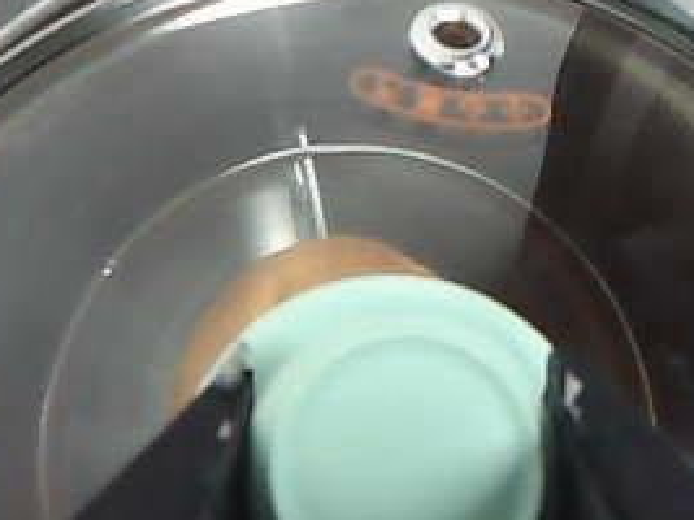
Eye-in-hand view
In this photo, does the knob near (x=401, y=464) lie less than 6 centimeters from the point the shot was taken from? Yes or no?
No
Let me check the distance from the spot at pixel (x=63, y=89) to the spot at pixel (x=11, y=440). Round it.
I get 5 centimeters.
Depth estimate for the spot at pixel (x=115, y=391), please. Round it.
About 18 centimeters from the camera.
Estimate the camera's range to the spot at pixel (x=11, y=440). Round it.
Around 17 centimeters.
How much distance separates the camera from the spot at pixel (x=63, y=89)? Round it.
Depth: 16 centimeters.
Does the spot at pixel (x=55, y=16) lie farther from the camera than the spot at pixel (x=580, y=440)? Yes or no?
Yes
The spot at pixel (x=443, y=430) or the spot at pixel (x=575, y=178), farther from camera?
I'd go with the spot at pixel (x=575, y=178).
